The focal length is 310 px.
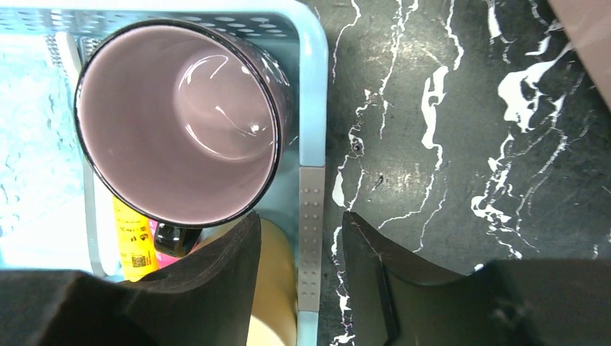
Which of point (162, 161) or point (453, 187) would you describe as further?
point (453, 187)

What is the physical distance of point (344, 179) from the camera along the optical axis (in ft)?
0.73

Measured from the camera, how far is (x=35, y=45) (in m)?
0.21

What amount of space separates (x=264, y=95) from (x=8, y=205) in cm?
18.1

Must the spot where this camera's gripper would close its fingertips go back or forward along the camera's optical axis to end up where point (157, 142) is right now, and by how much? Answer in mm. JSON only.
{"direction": "forward", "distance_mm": 21}

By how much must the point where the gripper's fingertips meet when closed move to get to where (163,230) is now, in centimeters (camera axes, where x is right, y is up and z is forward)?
(-6.8, -1.1, 1.7)

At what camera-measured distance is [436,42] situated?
188 millimetres

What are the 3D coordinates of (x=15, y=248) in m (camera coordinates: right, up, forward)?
(-0.257, -0.064, 0.274)

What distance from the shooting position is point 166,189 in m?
0.16

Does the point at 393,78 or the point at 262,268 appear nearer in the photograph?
the point at 262,268

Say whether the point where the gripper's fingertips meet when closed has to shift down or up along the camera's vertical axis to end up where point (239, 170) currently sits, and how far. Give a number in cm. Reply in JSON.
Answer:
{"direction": "up", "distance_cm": 2.1}

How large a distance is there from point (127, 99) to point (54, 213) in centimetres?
18.0

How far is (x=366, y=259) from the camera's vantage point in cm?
8.7

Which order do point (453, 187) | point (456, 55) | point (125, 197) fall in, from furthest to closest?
point (453, 187) > point (456, 55) > point (125, 197)

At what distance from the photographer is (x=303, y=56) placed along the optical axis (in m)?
0.12

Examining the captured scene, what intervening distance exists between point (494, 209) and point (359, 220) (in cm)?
14.6

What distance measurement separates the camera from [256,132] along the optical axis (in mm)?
206

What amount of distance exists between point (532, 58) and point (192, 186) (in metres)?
0.21

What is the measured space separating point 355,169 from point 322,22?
0.10 m

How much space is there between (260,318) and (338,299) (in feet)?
0.44

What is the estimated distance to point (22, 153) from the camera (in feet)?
0.69

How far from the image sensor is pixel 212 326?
0.07 meters

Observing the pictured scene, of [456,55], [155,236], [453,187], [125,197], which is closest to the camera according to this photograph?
[125,197]

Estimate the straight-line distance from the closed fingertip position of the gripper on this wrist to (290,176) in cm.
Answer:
7.6

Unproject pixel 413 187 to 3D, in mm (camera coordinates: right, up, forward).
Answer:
(76, -8, 221)

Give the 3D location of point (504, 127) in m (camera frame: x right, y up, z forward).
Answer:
(0.129, 0.032, 0.201)

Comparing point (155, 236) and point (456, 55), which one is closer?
point (155, 236)
